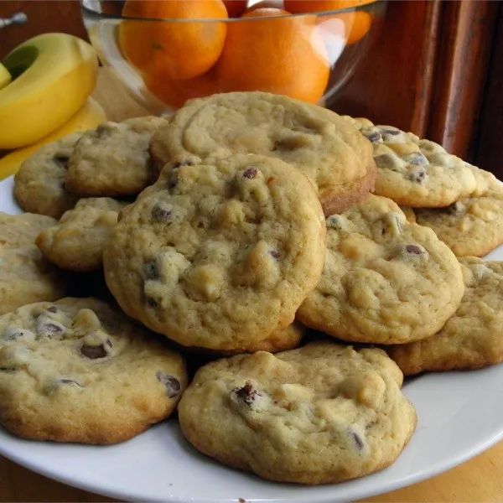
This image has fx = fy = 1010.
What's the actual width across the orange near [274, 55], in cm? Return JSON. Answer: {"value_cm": 5.9}
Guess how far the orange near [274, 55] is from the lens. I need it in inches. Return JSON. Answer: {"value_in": 21.9}
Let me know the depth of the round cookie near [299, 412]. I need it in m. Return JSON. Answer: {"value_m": 0.366}
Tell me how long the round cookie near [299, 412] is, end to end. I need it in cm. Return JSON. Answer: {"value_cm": 8.6}
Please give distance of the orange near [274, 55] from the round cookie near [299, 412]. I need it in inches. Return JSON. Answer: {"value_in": 9.9}
